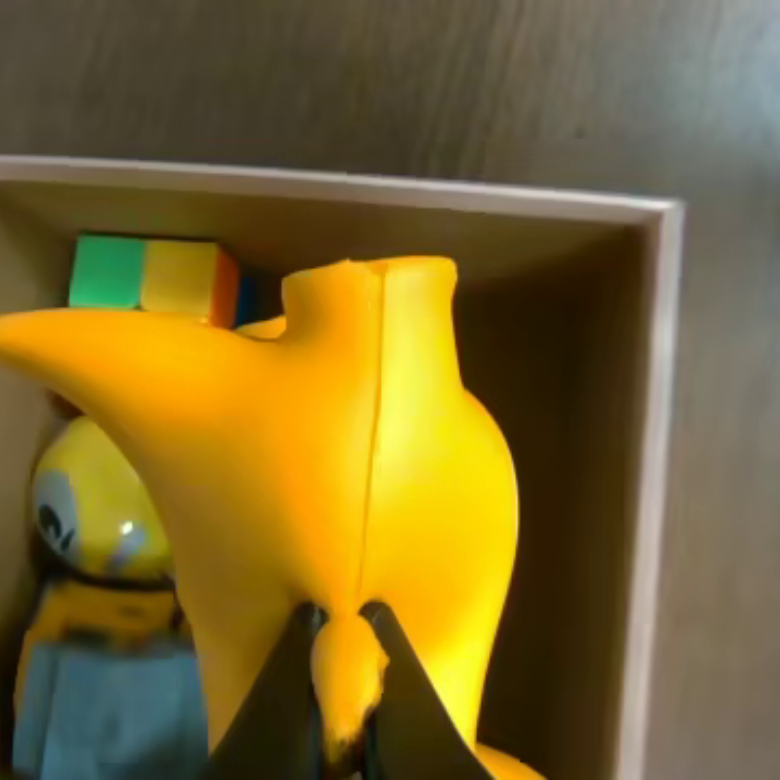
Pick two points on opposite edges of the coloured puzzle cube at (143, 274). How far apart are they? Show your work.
Actual span: about 5.4 cm
Edges: (75, 265), (236, 287)
Span in pixels = sqrt((236 - 75)^2 + (287 - 265)^2) = 162 px
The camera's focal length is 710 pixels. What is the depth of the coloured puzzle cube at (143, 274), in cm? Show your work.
Depth = focal length * actual span / span in pixels = 710 * 5.4 / 162 = 23.7 cm
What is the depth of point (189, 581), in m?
0.11
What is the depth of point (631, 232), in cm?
17.4
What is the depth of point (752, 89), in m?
0.26
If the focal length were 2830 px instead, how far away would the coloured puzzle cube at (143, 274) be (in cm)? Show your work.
Depth = focal length * actual span / span in pixels = 2830 * 5.4 / 162 = 94.3 cm
